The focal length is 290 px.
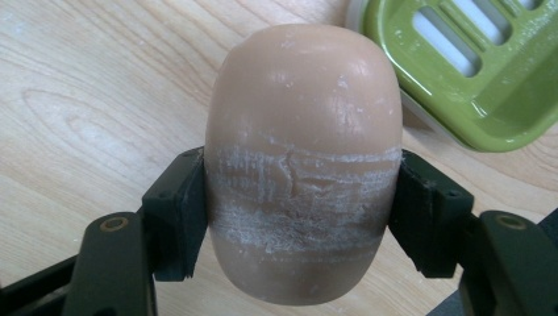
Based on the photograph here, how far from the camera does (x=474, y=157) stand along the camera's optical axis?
0.159 meters

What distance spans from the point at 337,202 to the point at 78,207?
15.1 centimetres

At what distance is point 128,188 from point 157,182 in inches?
3.78

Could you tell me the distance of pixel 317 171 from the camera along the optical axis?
0.231 feet

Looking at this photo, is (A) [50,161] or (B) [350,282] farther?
(A) [50,161]

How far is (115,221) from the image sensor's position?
67mm

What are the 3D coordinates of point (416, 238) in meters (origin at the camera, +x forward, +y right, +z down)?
(0.078, 0.038, 0.022)

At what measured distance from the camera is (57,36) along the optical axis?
12.5 cm

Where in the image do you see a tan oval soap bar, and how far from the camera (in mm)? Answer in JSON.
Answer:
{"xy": [303, 163], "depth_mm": 70}

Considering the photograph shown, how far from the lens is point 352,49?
0.224 feet

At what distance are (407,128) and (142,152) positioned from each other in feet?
0.454

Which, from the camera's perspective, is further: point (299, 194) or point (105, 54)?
point (105, 54)

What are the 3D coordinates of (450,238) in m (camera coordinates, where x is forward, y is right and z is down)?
(0.071, 0.043, 0.020)

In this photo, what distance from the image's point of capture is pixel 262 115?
2.68 inches

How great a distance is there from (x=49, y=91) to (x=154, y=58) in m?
0.053

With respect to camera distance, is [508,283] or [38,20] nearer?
[508,283]

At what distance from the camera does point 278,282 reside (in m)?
0.081

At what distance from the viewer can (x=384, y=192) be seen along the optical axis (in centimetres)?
7.9

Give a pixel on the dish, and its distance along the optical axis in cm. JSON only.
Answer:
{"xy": [474, 73], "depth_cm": 13.6}
